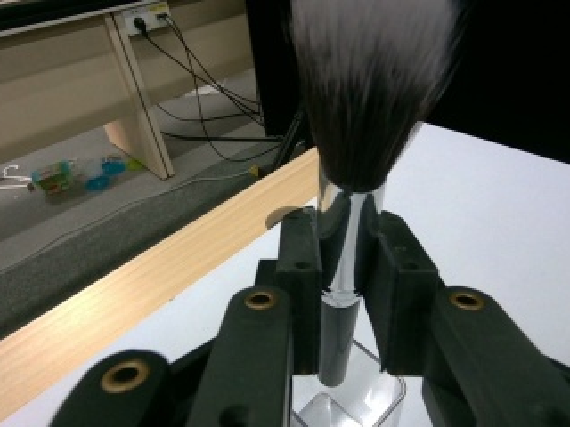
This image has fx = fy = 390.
- If I'm looking through this camera, how far away is the point at column 496, row 360?
- 5.4 cm
- What distance is there between the point at column 50, row 314 and the brush near column 350, row 178?
- 37.9 cm
- So how far away from us is the point at column 82, row 209 in this picture?
- 163.9 cm
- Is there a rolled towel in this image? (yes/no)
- no
